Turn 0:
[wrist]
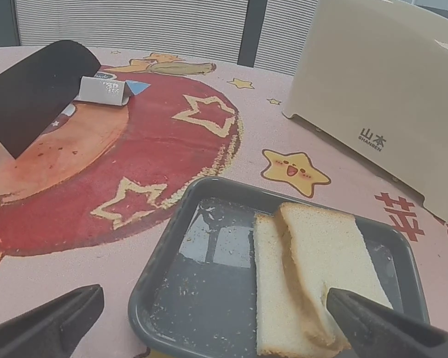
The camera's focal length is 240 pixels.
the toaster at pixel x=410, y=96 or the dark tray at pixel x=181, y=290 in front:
the dark tray
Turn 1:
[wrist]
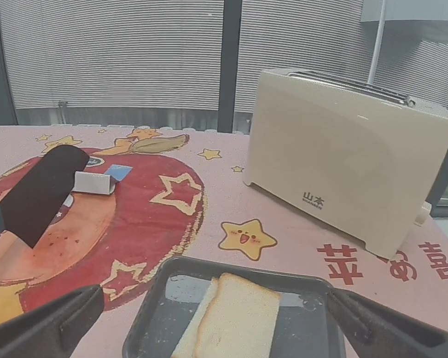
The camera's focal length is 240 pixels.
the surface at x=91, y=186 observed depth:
30.3 centimetres
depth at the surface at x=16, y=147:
41.8 centimetres
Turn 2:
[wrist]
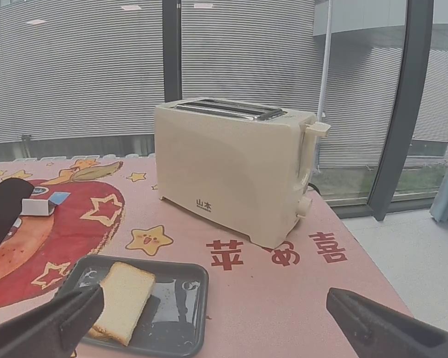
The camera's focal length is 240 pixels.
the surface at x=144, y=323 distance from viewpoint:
20.5 centimetres
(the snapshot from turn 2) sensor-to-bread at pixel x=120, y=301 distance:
20.1 centimetres
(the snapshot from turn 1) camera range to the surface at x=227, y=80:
104.4 centimetres
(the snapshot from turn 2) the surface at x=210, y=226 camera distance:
35.4 centimetres
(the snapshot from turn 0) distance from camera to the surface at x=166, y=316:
10.2 centimetres
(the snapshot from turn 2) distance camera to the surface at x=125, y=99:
120.5 centimetres
